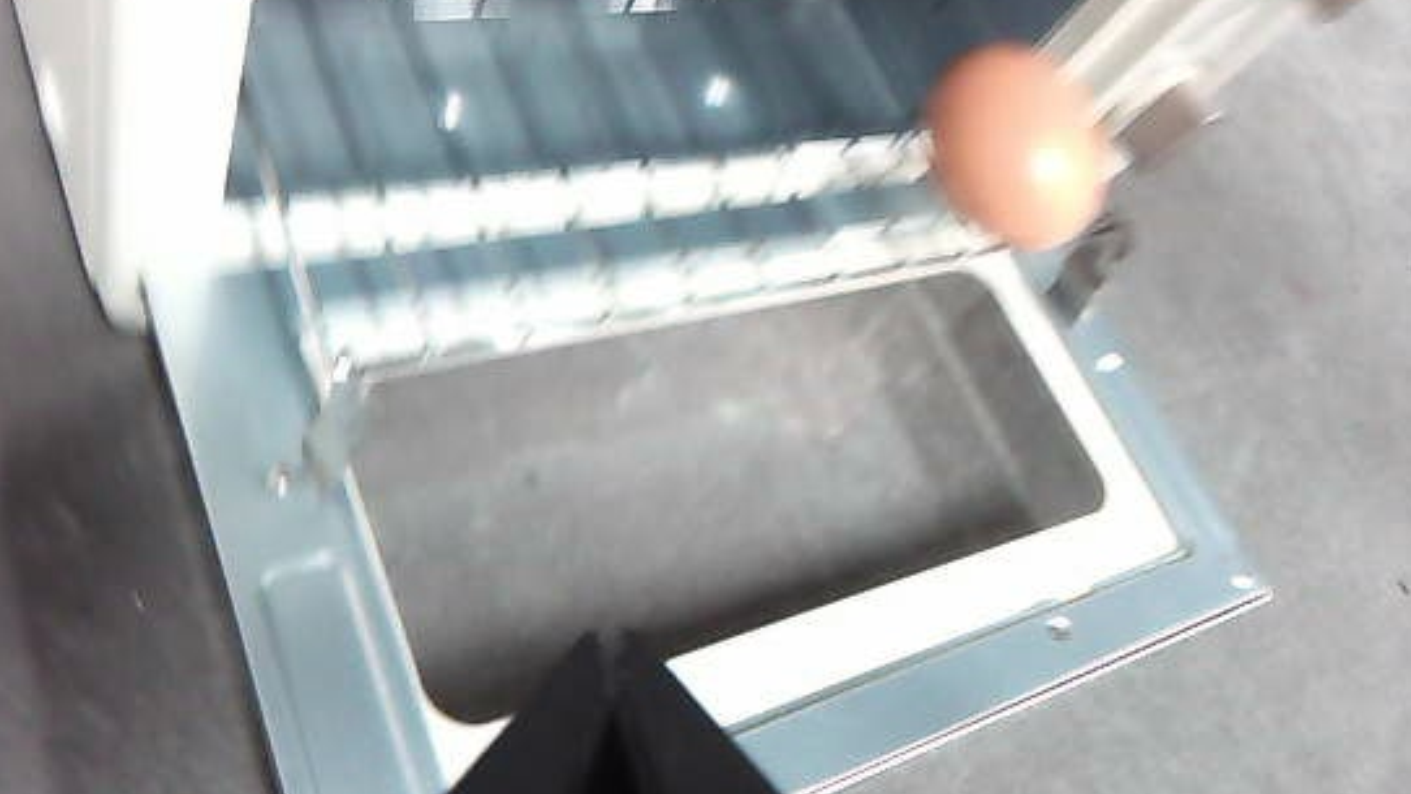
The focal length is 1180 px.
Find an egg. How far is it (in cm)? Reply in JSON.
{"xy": [1019, 157], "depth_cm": 35.2}
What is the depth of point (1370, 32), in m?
0.668
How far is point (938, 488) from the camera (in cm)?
39.3
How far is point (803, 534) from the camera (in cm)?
36.5
